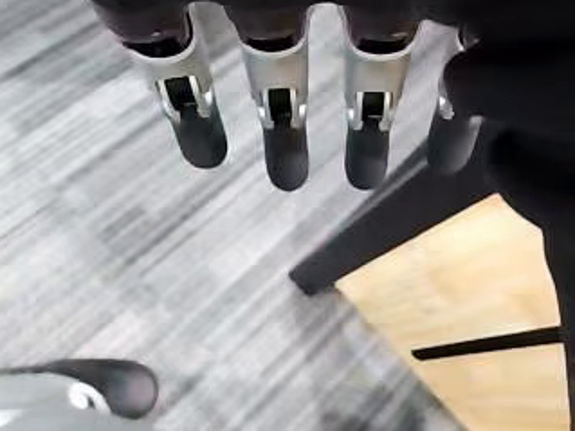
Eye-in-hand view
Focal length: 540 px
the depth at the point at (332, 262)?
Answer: 57.2 cm
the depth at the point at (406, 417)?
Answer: 66.9 cm
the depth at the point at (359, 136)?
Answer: 18.3 cm
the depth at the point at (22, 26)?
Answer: 72.6 cm
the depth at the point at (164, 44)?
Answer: 14.0 cm
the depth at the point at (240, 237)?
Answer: 69.7 cm
